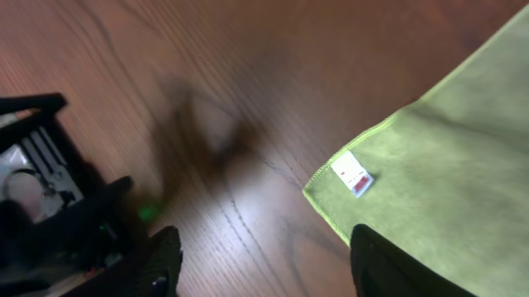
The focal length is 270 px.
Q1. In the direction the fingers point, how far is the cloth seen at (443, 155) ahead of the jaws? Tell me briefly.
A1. Close to 124 millimetres.

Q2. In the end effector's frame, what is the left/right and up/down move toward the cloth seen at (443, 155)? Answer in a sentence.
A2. Shift 147 millimetres right and 25 millimetres down.

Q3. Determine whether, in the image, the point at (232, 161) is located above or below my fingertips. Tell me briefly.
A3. In the image, the point at (232, 161) is above the fingertips.

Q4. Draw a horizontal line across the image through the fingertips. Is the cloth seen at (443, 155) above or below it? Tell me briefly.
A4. In the image, the cloth seen at (443, 155) is above the fingertips.

